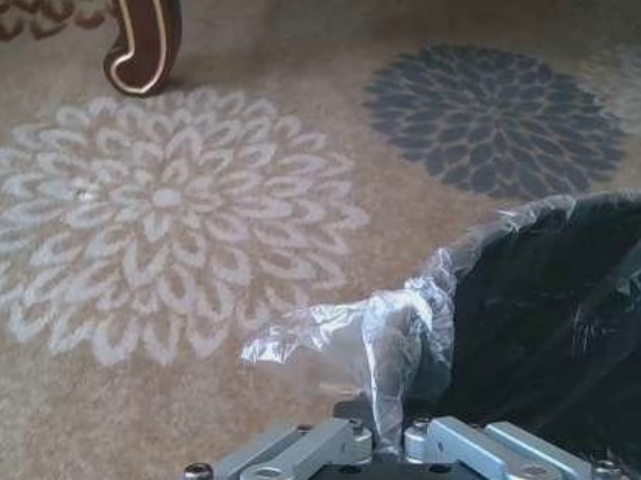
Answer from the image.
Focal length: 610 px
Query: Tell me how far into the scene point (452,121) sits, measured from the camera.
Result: 86.2 cm
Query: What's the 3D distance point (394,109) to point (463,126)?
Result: 10.1 cm
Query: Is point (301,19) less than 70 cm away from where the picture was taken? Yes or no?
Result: No
